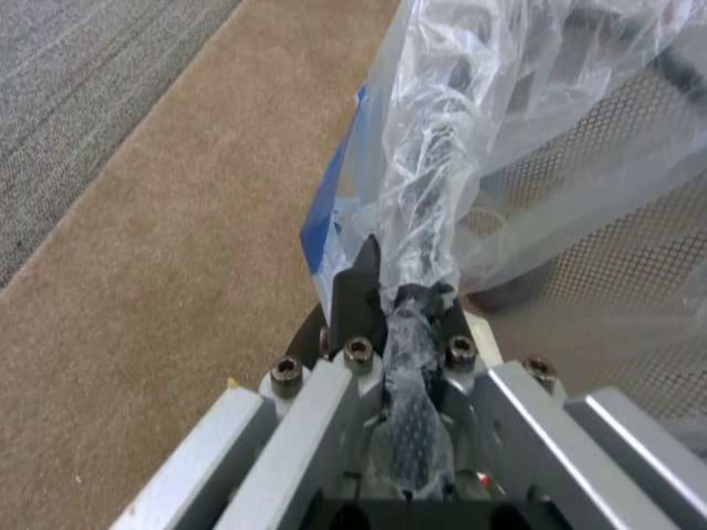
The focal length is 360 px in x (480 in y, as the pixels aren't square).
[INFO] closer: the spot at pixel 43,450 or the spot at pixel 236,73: the spot at pixel 43,450
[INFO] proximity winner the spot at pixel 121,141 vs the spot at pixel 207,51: the spot at pixel 121,141
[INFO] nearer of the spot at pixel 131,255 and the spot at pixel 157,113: the spot at pixel 131,255
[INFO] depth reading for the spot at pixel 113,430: 33 cm
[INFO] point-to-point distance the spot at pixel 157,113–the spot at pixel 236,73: 15 cm
